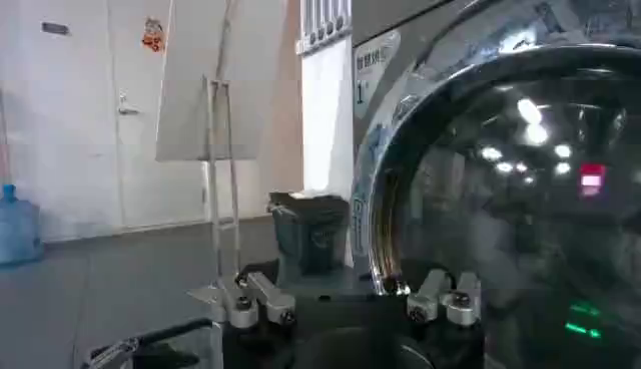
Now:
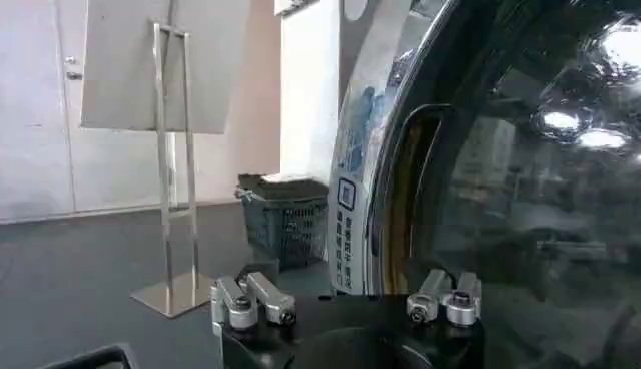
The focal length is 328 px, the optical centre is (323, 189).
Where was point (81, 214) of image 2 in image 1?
[130, 230]
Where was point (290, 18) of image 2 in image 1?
[309, 58]
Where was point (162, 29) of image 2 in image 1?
[213, 82]
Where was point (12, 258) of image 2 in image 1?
[86, 267]
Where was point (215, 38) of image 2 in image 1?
[252, 84]
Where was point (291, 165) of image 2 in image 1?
[312, 183]
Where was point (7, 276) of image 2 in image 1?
[87, 280]
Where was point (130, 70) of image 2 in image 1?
[189, 115]
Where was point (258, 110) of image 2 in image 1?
[281, 133]
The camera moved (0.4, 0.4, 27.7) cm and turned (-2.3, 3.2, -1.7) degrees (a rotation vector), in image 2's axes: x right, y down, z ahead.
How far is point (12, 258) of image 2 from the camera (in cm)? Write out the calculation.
Same point in image 1: (86, 267)
Lens distortion: small
Without the rotation = (86, 267) rotated by (2.3, -3.2, 1.7) degrees = (57, 249)
Shift in x = 57 − 12 = 45 px
Pixels from centre = 57 − 323 = -266 px
Depth = (focal length × move right − pixels from centre × move ahead) / shift = (328 × 0.4 − (-266) × 27.7) / 45 = (131.2 − (-7368.2)) / 45 = 7499.4 / 45 = 166.7 cm
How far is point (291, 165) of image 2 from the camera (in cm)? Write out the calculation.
Same point in image 1: (312, 183)
Lens distortion: small
Without the rotation = (312, 183) rotated by (2.3, -3.2, 1.7) degrees = (294, 169)
Shift in y = 169 − 165 = 4 px, too small to triangulate
Depth by eye ≈ 186.9 cm
